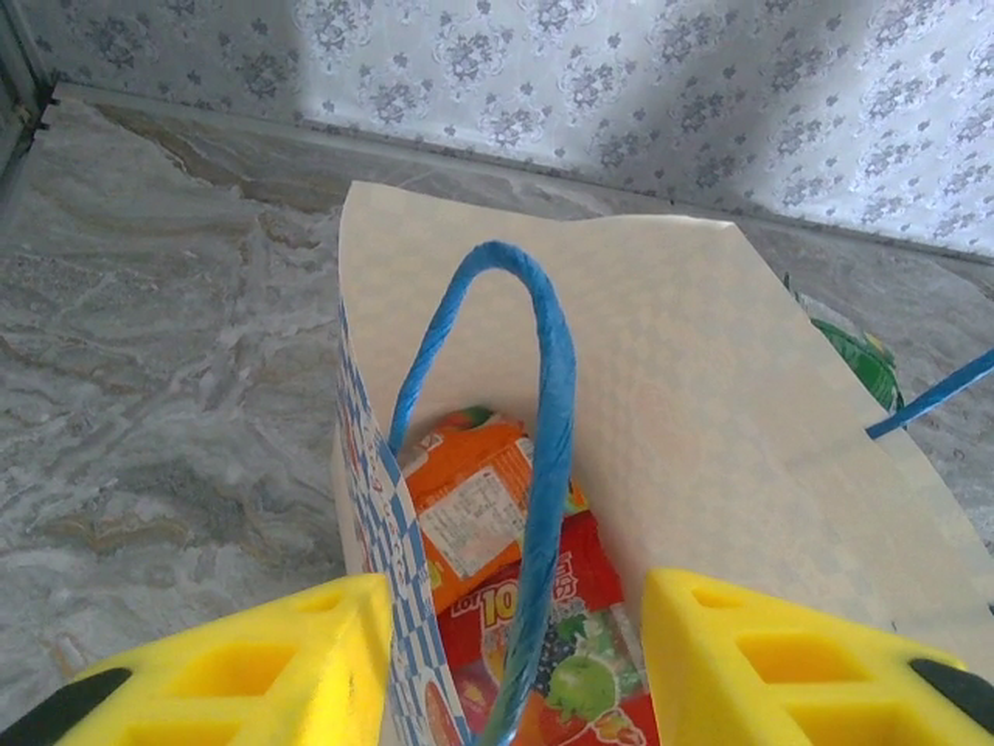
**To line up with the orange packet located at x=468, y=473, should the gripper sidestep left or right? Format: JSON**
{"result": "left"}

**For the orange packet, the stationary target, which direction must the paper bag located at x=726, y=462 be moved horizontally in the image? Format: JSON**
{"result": "left"}

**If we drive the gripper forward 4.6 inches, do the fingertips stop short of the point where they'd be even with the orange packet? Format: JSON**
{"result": true}

